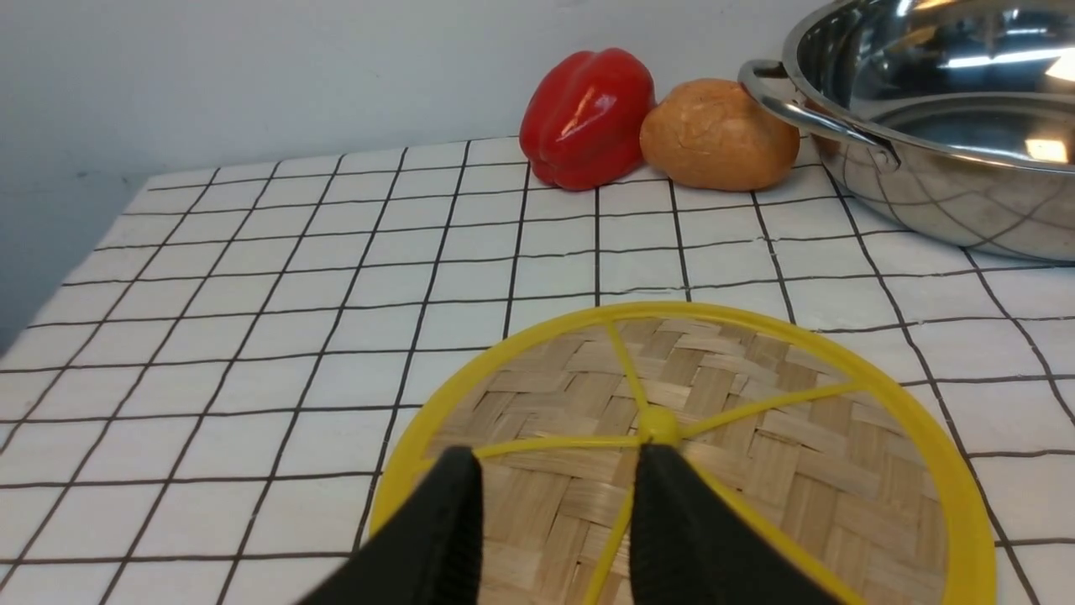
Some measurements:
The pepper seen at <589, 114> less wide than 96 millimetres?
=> yep
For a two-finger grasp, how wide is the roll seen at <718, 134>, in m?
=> 0.060 metres
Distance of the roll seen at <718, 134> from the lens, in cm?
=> 41.5 centimetres
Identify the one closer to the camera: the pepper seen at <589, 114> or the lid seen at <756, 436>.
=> the lid
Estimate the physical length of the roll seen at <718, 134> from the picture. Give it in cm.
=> 9.0 centimetres
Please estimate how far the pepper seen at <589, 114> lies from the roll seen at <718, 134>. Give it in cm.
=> 7.6 centimetres
